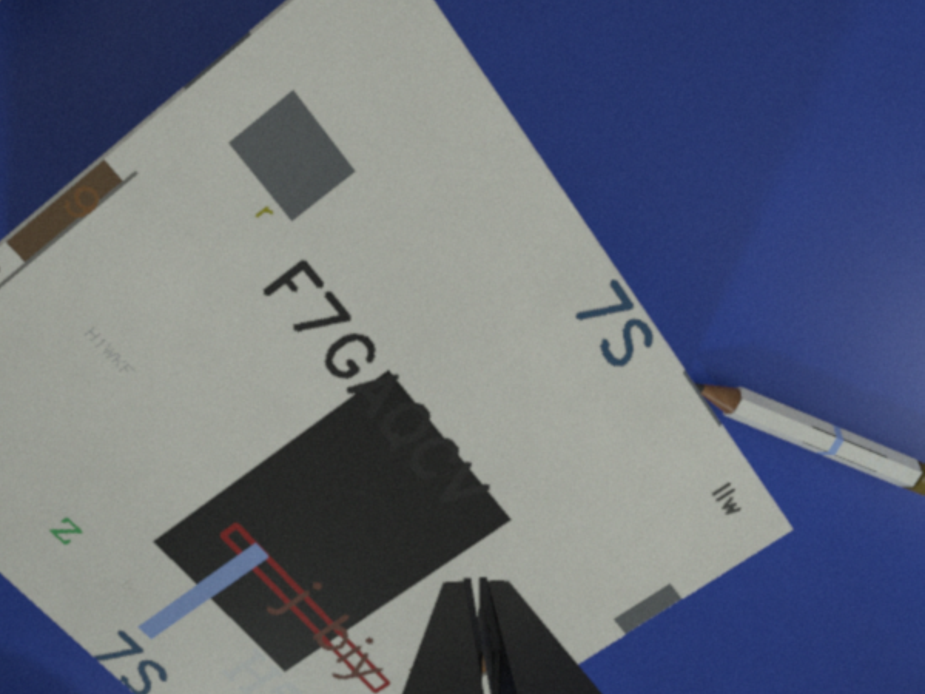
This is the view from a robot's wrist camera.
Is the box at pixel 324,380 sitting left or right of the fingertips?
(A) right
(B) left
(B)
In which lateral direction, left or right, does the pencil sit relative to the gripper?
(A) left
(B) right
(B)
Under 30 mm from my fingertips to pixel 446,252?
(A) No
(B) Yes
(A)
Moving forward 64 mm along where it's aimed, does the hand stay short of the box?
(A) No
(B) Yes
(A)
Which way should the end effector shift to line up with pixel 557,335, left or right?
(A) left
(B) right
(B)
In the end effector's frame, what displacement reaches pixel 514,114?
(A) left: 21 mm, up: 67 mm, forward: 113 mm
(B) right: 21 mm, up: 67 mm, forward: 113 mm
(C) right: 21 mm, down: 67 mm, forward: 113 mm
(D) left: 21 mm, down: 67 mm, forward: 113 mm
(B)
On the wrist camera, does the arm need to shift up or down to be pointed dead at the box?
(A) down
(B) up
(B)
